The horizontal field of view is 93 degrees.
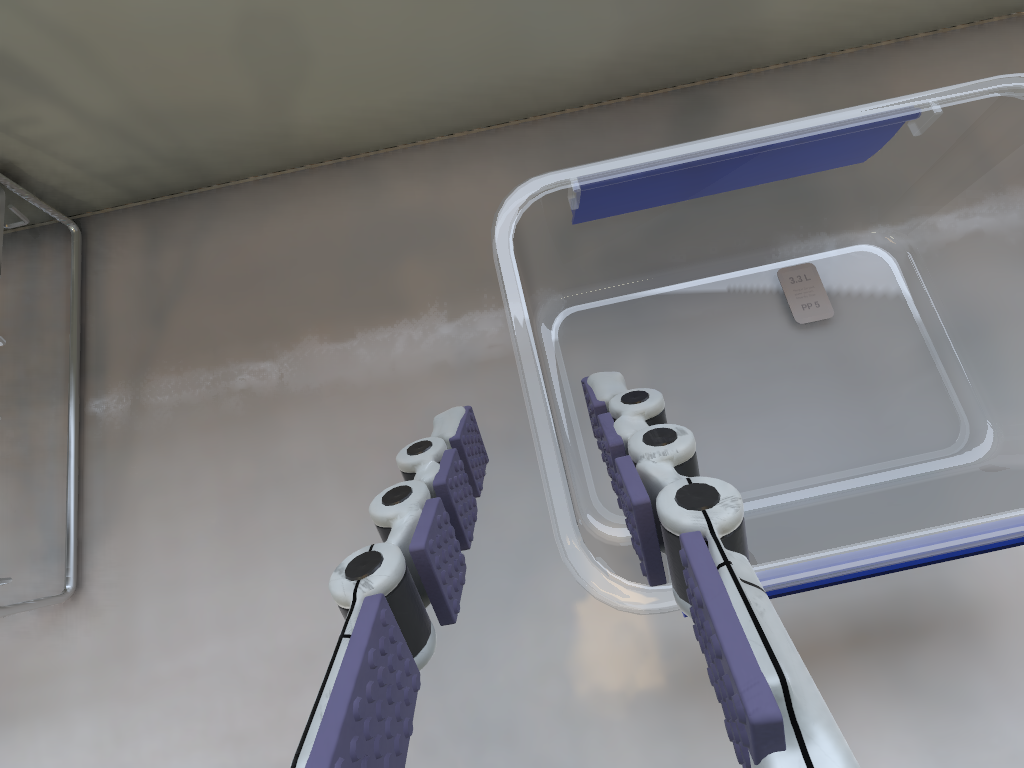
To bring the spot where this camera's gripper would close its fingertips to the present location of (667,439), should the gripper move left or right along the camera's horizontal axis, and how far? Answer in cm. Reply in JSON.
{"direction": "right", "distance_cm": 2.8}

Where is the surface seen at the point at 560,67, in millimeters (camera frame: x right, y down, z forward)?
(30, -193, 295)

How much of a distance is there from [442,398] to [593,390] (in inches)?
5.89

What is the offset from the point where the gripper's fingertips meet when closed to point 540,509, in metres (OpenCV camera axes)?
(0.009, 0.049, 0.115)

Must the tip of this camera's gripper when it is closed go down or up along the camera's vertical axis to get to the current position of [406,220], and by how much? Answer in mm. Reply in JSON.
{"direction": "up", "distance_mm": 125}

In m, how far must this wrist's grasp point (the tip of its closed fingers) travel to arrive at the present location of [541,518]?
0.126

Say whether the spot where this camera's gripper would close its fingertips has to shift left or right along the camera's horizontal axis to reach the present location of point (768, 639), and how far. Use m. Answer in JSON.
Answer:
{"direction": "right", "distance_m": 0.026}

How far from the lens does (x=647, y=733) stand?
0.234 m

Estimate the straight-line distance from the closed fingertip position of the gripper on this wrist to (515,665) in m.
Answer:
0.156

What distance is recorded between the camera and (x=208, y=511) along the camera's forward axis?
0.896 feet

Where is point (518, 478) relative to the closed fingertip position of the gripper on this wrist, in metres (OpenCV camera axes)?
(-0.003, 0.033, 0.120)

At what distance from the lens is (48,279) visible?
318mm

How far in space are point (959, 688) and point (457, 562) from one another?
0.905 ft

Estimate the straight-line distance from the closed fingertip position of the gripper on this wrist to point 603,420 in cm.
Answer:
2.8

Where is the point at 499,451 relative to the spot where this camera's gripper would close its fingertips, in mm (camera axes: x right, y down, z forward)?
(-14, 19, 124)

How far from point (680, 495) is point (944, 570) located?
10.03 inches

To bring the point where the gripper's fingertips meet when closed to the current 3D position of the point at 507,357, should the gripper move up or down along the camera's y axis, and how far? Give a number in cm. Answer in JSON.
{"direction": "up", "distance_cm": 3.5}

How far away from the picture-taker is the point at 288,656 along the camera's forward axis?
0.825 ft

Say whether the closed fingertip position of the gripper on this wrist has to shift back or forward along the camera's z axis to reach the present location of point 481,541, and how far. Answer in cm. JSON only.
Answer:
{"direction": "forward", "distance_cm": 11.2}

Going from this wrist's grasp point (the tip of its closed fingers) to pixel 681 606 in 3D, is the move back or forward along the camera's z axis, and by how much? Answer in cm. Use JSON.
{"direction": "back", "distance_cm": 5.5}
